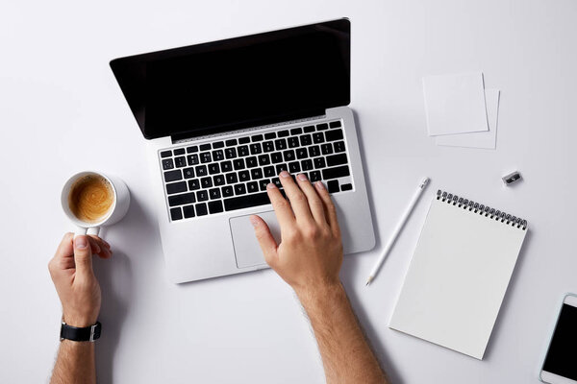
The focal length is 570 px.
Which of the white pencil and the stacked paper is the physically bigger object?
the white pencil
Find the true width of the spiral notebook. (Unit: mm)
143mm
Which would be longer on a tape measure, the spiral notebook or the laptop keyboard?
the laptop keyboard
Planning a pinch grasp on the stacked paper: how wide is it? (Unit: mm)
102mm
Can you tell how far the laptop is from the camera? (Unit: mm)
806mm
Planning a pinch grasp on the white pencil: how wide is it? (Unit: mm)
8mm
